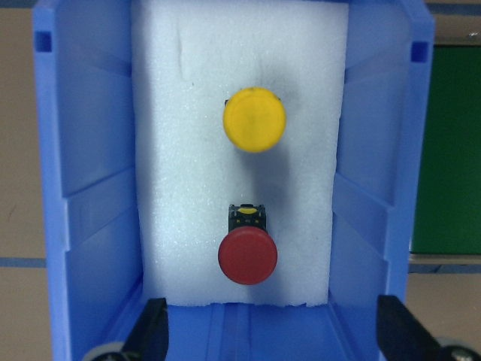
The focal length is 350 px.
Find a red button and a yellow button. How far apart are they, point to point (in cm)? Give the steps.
Red button: pixel (248, 251), depth ≈ 22.6 cm
Yellow button: pixel (254, 113), depth ≈ 20.9 cm
Offset across the image ≈ 8.7 cm
Depth offset = 22.6 − 20.9 = 1.7 cm
Distance = √(offset across the image² + depth offset²) = √(8.7² + 1.7²) = 8.9 cm
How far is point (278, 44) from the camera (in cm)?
25.6
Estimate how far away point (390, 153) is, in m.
0.198
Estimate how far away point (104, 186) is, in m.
0.230
